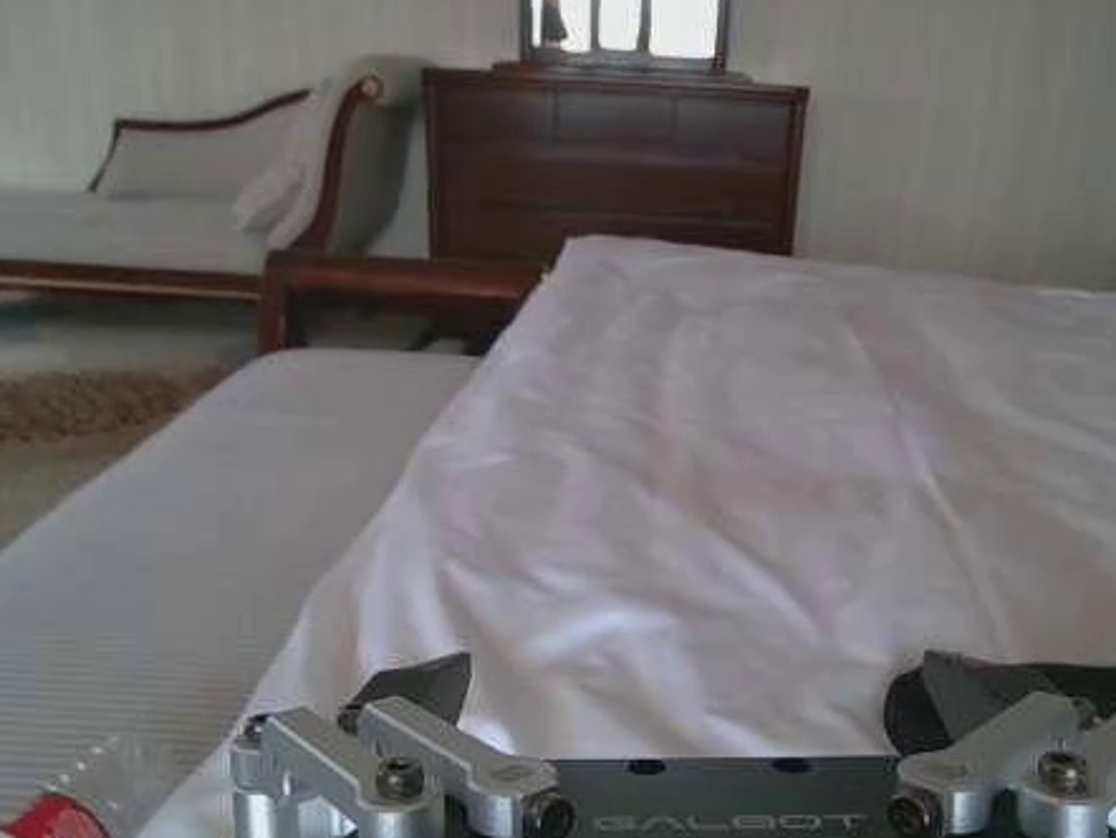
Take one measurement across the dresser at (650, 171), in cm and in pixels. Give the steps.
True span ≈ 113.2 cm
Edge pixels: (430, 159), (798, 180)
Span in pixels = √((798 − 430)² + (180 − 159)²) = 369 px
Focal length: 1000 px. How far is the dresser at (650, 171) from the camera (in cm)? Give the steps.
Distance from the camera = focal length × true span ÷ span in pixels = 1000 × 113.2 ÷ 369 = 306.8 cm
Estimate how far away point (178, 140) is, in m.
3.38
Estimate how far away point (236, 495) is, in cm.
110.4
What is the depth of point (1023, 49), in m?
3.34
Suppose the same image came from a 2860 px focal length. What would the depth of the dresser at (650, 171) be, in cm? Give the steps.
Distance from the camera = focal length × true span ÷ span in pixels = 2860 × 113.2 ÷ 369 = 877.4 cm
